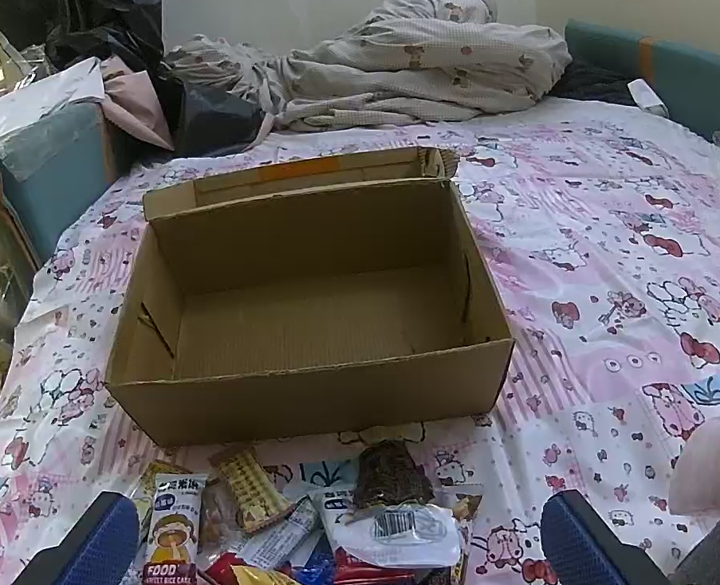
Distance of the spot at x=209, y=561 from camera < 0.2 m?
no
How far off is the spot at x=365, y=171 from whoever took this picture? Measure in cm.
~59.2 cm
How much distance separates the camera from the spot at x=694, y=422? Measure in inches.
~12.1 in
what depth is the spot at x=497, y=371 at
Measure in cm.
~32.9 cm
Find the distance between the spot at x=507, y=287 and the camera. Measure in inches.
~19.1 in
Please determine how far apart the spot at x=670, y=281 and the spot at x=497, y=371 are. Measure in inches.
~11.5 in
